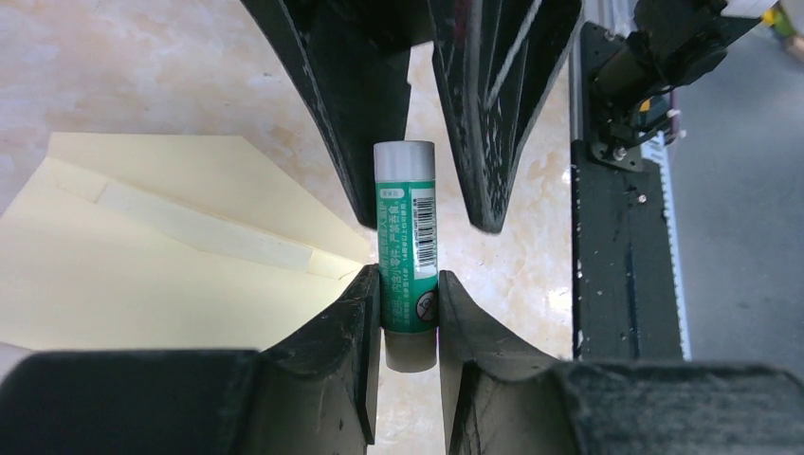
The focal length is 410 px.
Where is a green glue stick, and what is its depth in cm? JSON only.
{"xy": [403, 158], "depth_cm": 12.4}
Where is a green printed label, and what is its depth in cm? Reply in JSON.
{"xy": [406, 198], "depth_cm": 12.5}
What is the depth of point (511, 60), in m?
0.123
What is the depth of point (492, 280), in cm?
34.6
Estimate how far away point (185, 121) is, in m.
0.302
